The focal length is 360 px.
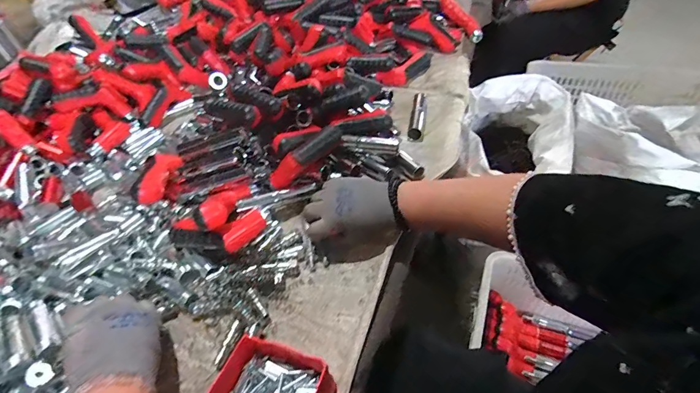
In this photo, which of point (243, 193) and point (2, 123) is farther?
point (2, 123)

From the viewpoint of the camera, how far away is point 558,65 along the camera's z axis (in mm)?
1388

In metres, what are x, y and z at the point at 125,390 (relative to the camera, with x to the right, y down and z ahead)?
(-0.198, 0.172, 0.321)

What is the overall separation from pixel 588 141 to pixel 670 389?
0.714 m

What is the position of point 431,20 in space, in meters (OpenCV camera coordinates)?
(0.208, -0.447, 0.921)

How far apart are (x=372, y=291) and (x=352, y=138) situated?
280 mm

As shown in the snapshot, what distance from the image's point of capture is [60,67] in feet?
2.423

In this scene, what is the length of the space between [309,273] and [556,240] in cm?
30.6

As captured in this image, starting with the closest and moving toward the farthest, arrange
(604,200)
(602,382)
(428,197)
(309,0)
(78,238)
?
(602,382) < (604,200) < (428,197) < (78,238) < (309,0)

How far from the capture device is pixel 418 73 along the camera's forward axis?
0.858 metres

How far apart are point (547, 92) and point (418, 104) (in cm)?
47.0

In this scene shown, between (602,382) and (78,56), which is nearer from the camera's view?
(602,382)

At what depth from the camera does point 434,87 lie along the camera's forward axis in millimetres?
800

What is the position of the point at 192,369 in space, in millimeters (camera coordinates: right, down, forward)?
(-189, 207, 434)

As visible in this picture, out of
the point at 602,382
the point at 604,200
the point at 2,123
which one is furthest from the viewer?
the point at 2,123

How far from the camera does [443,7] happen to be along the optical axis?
975 millimetres

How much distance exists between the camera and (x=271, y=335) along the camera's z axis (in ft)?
1.466

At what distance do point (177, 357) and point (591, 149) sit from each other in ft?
2.901

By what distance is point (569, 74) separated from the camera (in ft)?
4.634

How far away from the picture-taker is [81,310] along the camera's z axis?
1.252ft

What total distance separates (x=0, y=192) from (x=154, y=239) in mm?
334

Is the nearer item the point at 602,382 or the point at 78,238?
the point at 602,382

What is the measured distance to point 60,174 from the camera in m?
0.677
